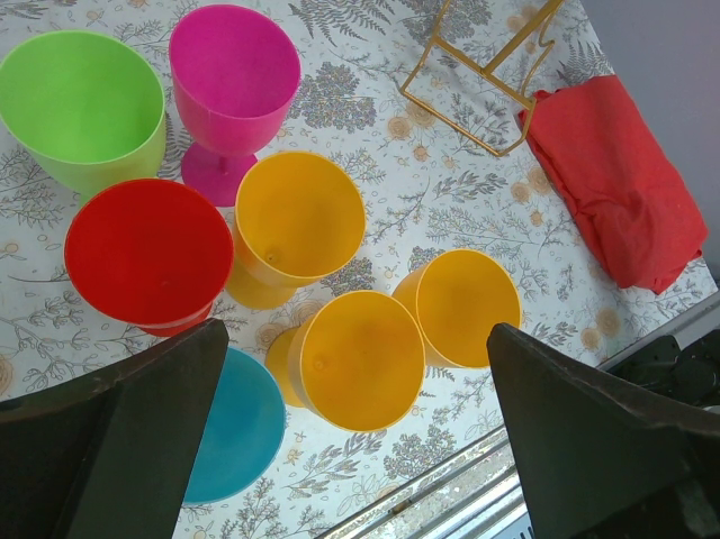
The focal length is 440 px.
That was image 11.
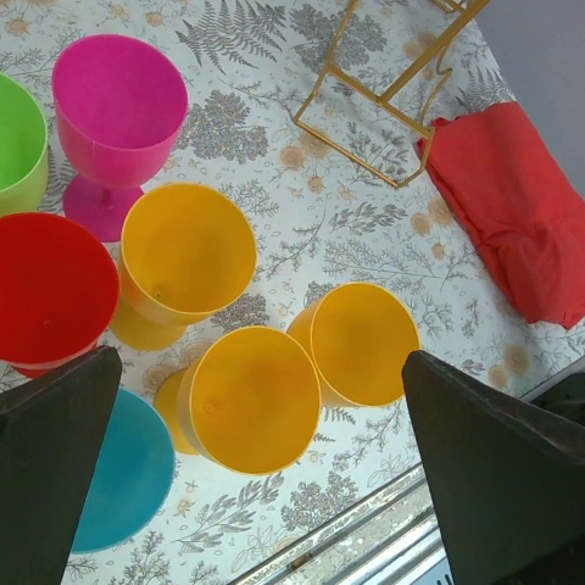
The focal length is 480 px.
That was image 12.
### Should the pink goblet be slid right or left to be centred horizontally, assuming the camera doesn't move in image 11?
right

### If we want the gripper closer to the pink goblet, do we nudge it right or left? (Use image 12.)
left

